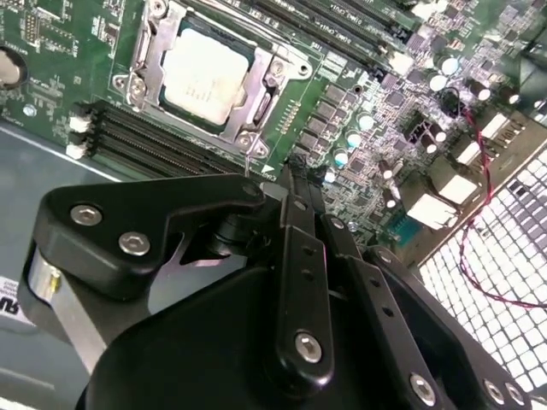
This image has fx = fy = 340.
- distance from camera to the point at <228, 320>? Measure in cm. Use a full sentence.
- The distance between the lens and the point at <228, 320> is 6.9 centimeters.
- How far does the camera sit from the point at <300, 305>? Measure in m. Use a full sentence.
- Looking through the camera, the point at <300, 305> is about 0.071 meters away.
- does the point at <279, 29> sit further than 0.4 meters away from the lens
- No
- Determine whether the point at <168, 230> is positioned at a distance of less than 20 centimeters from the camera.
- Yes
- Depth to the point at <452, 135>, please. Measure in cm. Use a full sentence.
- The point at <452, 135> is at a depth of 19.7 centimeters.
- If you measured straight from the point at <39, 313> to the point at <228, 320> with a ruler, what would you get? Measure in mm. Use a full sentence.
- The direct distance between the point at <39, 313> and the point at <228, 320> works out to 46 millimeters.
